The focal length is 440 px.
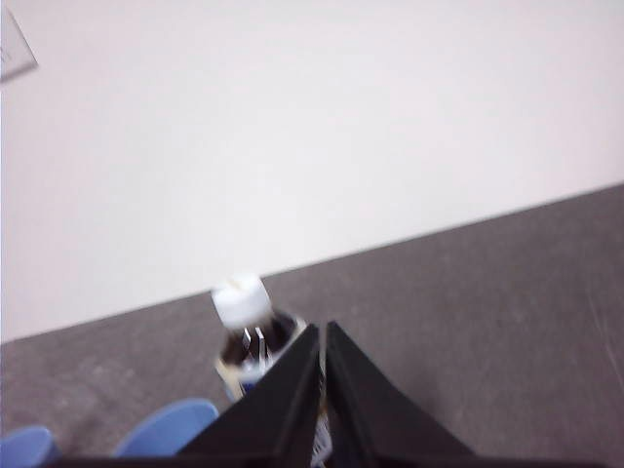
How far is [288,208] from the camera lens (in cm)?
72.3

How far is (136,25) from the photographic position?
0.63 metres

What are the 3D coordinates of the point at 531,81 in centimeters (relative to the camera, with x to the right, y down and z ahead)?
(30.2, -21.6, 63.0)

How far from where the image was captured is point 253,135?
2.225 feet

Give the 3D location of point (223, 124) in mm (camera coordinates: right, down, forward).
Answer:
(-147, -166, 674)

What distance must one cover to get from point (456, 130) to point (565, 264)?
249mm

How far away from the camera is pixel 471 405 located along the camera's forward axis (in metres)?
0.38

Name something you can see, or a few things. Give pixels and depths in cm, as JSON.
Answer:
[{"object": "blue cup rims", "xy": [165, 428], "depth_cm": 33.7}, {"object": "dark tea bottle", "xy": [250, 326], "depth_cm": 25.5}]

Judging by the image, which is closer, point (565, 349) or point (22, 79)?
point (565, 349)

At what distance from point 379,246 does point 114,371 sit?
1.466 feet

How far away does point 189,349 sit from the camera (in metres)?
0.63

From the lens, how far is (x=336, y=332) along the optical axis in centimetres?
11.3

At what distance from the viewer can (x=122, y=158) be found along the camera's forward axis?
0.70 meters

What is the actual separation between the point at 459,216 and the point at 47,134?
67.0 centimetres

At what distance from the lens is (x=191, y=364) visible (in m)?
0.59

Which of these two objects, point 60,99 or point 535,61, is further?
point 60,99

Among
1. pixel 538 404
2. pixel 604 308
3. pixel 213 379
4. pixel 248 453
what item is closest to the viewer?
pixel 248 453
